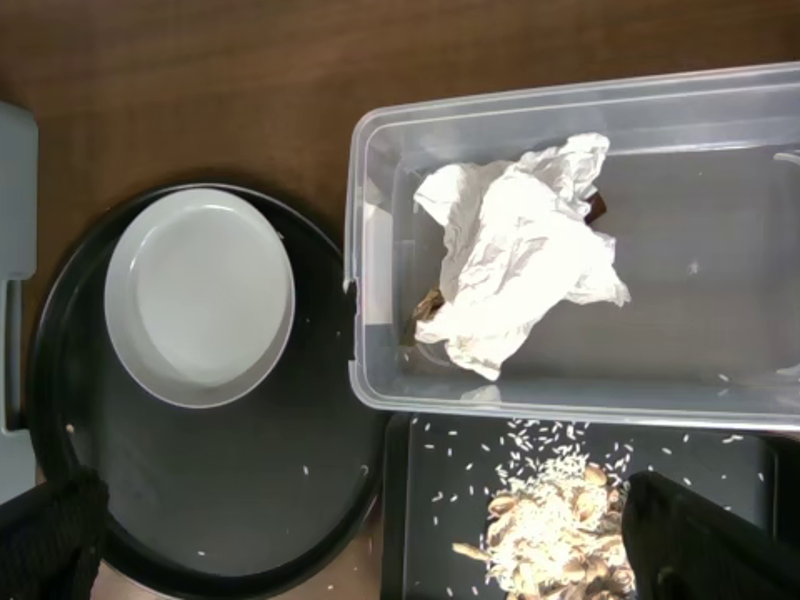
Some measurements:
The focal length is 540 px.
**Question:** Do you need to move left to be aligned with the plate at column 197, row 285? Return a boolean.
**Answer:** true

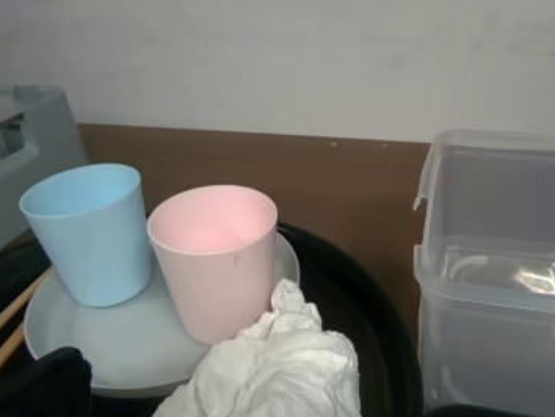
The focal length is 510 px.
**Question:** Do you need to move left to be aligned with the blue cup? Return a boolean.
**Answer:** true

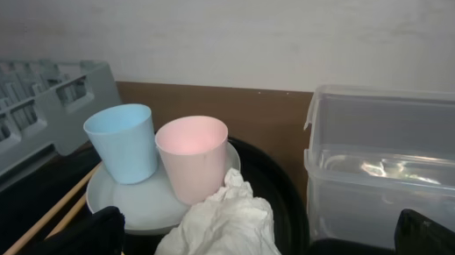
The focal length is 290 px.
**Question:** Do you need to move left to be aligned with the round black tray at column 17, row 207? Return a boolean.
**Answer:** true

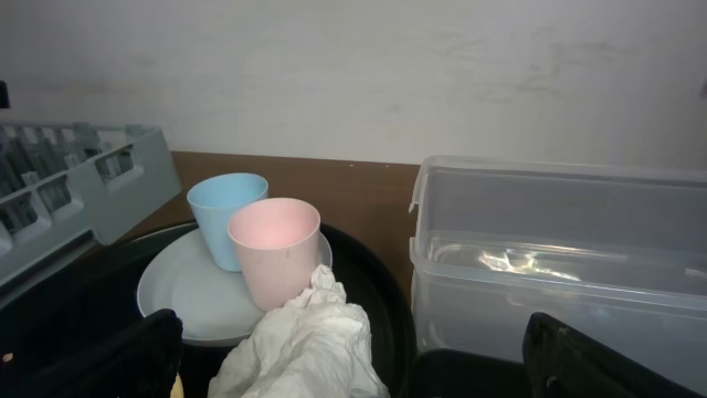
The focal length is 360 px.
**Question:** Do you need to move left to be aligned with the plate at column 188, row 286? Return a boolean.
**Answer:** true

